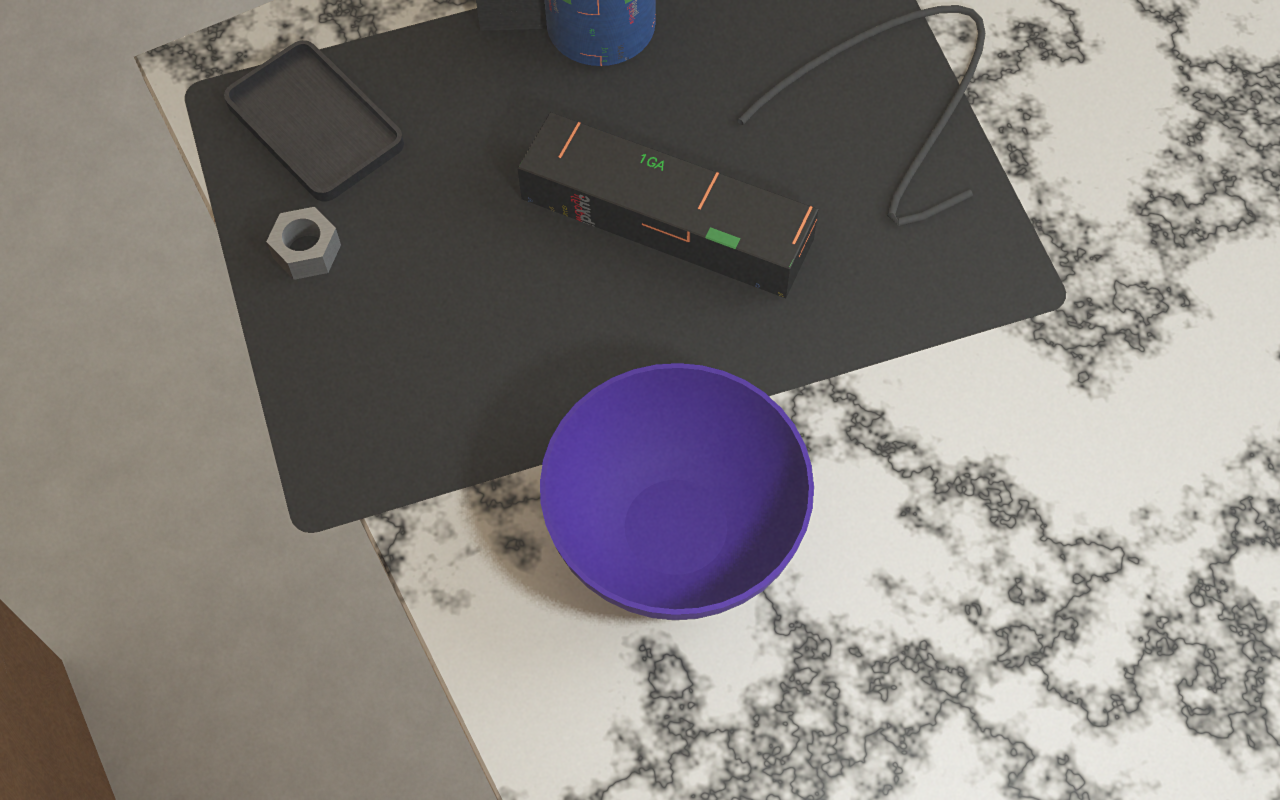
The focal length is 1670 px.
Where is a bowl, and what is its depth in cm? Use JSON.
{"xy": [676, 491], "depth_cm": 99.9}
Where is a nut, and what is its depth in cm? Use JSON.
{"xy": [297, 229], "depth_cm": 107.9}
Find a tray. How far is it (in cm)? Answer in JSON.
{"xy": [314, 120], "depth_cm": 112.6}
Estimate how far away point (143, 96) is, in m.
2.222
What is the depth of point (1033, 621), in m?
0.964
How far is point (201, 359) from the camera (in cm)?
204.1
